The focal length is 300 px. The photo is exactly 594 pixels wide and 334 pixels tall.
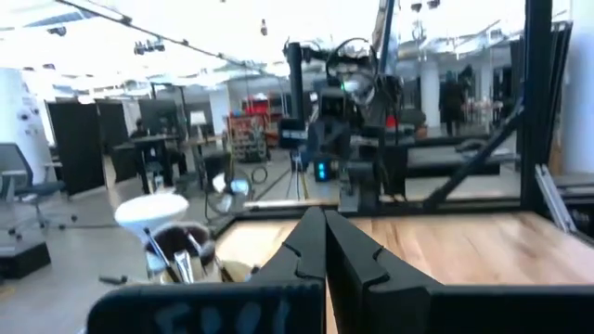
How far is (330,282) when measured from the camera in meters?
0.09

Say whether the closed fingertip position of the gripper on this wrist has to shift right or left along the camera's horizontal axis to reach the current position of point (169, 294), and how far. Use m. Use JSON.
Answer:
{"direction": "left", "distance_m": 0.026}

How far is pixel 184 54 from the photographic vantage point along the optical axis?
3828 millimetres

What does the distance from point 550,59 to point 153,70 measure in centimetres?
424.3

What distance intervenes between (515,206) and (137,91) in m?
4.43

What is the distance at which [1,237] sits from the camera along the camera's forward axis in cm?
257.8

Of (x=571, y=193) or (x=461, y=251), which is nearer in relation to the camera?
(x=461, y=251)

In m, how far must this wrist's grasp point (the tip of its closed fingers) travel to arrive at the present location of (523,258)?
0.42

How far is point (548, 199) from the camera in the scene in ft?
1.73

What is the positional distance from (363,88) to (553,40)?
41.3cm

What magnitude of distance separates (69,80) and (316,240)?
5.06 m

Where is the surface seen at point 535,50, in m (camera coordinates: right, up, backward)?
(0.471, 0.238, -0.594)

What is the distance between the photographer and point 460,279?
0.38 meters

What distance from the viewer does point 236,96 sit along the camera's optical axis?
3.77 m

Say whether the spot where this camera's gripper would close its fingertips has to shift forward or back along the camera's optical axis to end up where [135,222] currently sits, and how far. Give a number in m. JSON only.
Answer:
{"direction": "forward", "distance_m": 0.221}

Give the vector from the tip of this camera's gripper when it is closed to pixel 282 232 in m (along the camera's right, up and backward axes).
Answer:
(-0.042, -0.099, -0.458)

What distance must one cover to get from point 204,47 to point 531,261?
409.9 cm

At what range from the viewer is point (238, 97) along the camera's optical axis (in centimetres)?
377.4

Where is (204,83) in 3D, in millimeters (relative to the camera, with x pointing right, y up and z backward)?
(-1247, 1138, -3933)

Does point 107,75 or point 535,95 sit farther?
point 107,75

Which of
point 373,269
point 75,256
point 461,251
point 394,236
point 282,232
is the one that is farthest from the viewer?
point 75,256

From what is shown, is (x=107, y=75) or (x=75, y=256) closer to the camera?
(x=75, y=256)

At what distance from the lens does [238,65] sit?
3.84 m

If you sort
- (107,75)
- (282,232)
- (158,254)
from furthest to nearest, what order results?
(107,75), (282,232), (158,254)

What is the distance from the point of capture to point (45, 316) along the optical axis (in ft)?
5.75

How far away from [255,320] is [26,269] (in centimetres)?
315.7

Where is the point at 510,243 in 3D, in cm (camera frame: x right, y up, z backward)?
(30.8, -10.8, -43.5)
